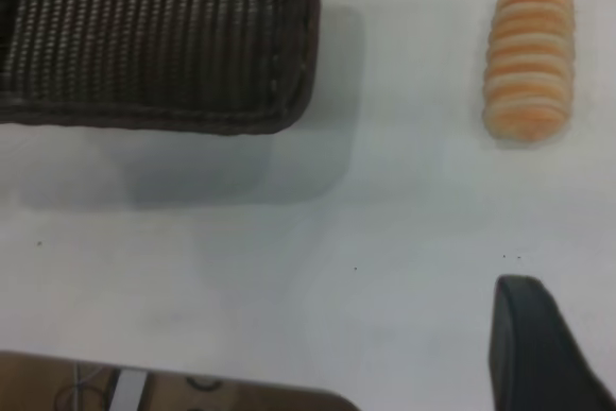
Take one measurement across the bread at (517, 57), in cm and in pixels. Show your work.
True span ≈ 6.5 cm
Edge pixels: (485, 56), (574, 60)
Span in pixels = √((574 - 485)² + (60 - 56)²) = 89 px
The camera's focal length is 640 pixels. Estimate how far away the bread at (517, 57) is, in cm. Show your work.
Distance from the camera = focal length × true span / span in pixels = 640 × 6.5 / 89 = 46.7 cm
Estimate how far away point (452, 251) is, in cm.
45.6
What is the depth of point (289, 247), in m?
0.485
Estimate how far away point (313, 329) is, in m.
0.451
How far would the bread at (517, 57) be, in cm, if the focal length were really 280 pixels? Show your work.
Distance from the camera = focal length × true span / span in pixels = 280 × 6.5 / 89 = 20.4 cm
